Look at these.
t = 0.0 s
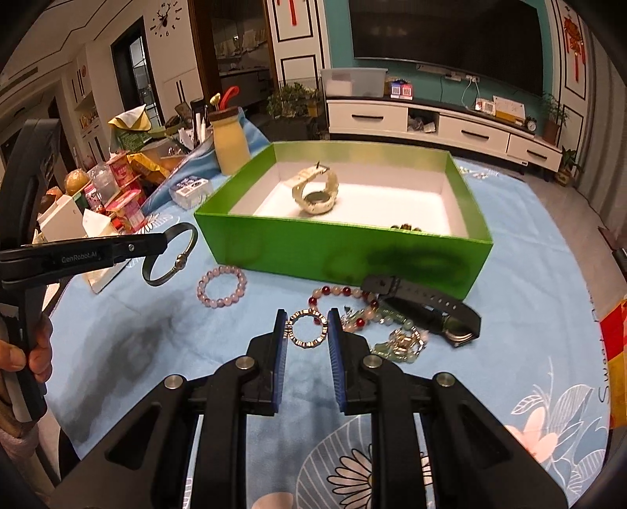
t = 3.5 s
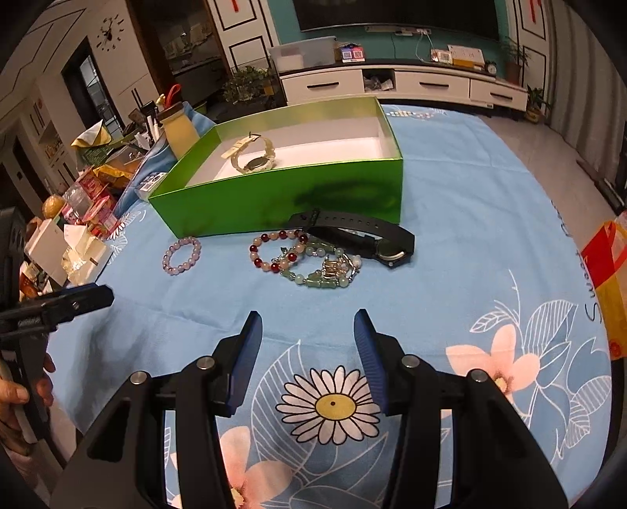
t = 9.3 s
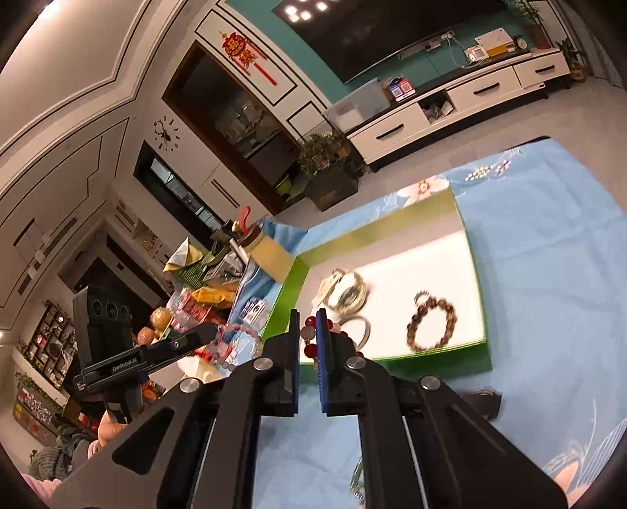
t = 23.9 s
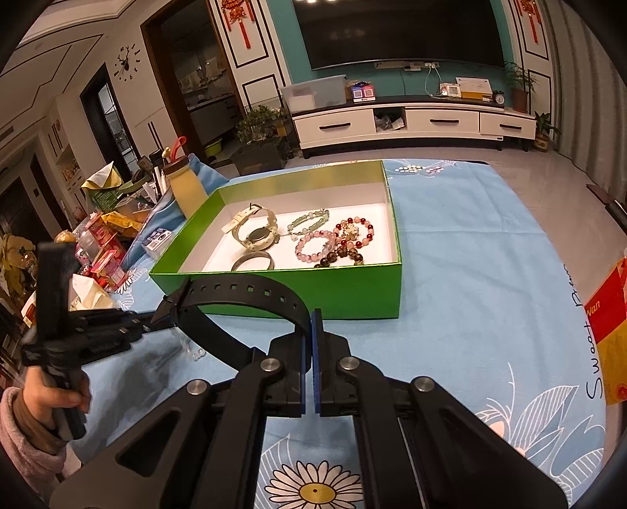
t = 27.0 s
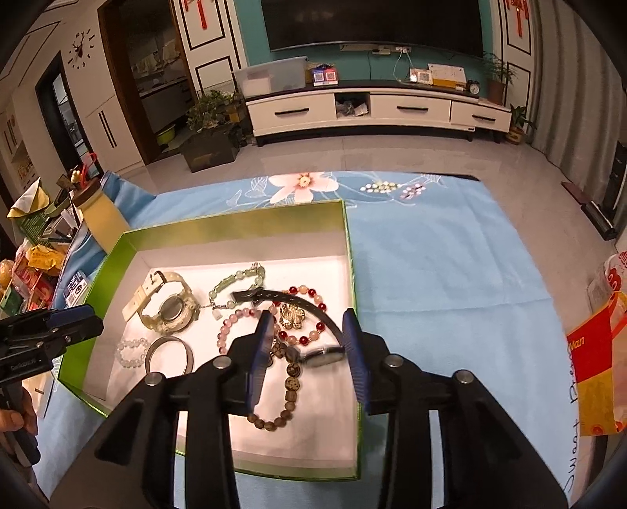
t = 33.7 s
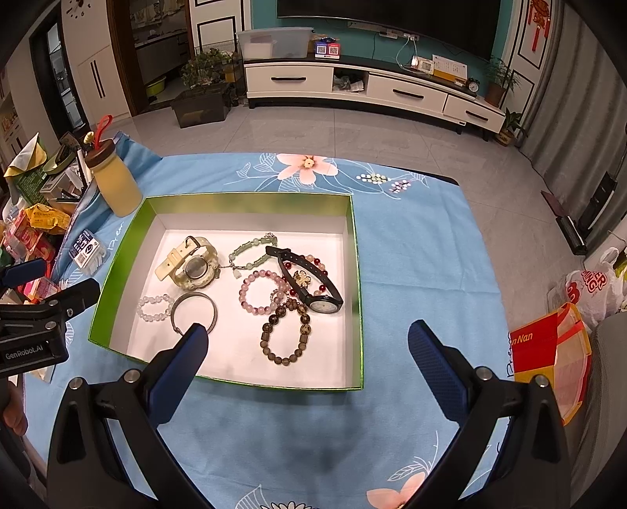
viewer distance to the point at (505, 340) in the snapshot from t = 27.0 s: 16.0cm
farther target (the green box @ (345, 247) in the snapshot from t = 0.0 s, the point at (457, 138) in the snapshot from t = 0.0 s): the point at (457, 138) in the snapshot from t = 0.0 s
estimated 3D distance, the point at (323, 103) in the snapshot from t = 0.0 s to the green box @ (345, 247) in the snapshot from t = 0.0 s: 191.9cm
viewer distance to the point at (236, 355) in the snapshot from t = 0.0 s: 18.5cm
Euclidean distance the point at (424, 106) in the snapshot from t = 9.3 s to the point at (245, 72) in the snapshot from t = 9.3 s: 155.9cm
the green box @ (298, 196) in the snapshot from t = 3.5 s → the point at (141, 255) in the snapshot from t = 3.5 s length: 24.5cm
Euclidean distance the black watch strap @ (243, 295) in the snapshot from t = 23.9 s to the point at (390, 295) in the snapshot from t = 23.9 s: 13.6cm
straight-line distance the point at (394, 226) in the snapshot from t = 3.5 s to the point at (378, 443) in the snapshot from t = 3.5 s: 16.4cm
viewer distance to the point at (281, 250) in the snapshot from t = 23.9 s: 33.0cm
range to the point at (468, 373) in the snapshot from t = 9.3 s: 16.8cm
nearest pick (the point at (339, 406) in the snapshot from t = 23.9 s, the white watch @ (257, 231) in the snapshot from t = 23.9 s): the point at (339, 406) in the snapshot from t = 23.9 s
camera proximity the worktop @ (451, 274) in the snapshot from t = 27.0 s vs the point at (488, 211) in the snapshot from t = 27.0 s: the worktop @ (451, 274) in the snapshot from t = 27.0 s
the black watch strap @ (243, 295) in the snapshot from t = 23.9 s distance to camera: 9.1cm
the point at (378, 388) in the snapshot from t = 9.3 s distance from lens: 6.6cm
